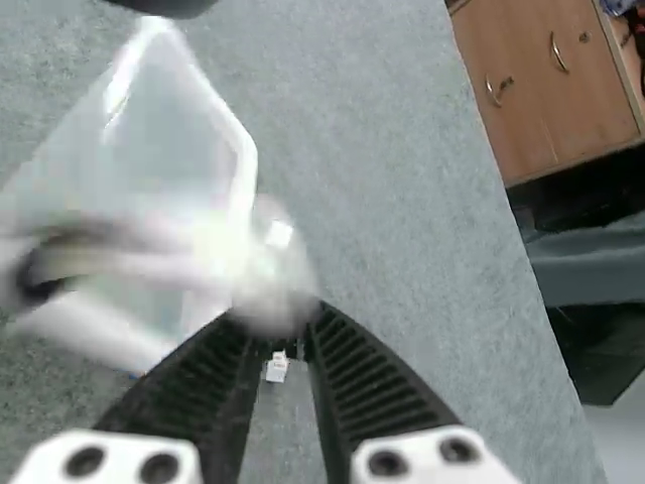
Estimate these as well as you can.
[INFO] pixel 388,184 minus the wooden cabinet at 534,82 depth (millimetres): -735
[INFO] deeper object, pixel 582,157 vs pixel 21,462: pixel 582,157
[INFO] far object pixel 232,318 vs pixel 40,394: pixel 40,394
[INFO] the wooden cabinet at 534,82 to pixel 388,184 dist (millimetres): 948
